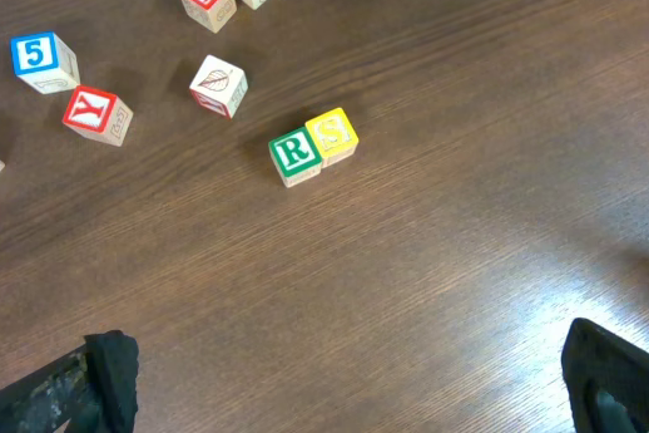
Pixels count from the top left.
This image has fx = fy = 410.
How much farther forward along the tool axis is the yellow-faced cube at (335, 138) than the fingertips?
=> Moving straight along its axis, the tool tip reaches the level of the yellow-faced cube at (335, 138) after 21.9 centimeters.
What's the straight-line gap from fingertip to the blue-lettered cube at (43, 57)?
=> Right now, the blue-lettered cube at (43, 57) is 32.1 centimeters from the gripper tips.
Under 50 centimeters from my fingertips to the green-lettered cube at (293, 151)?
=> Yes.
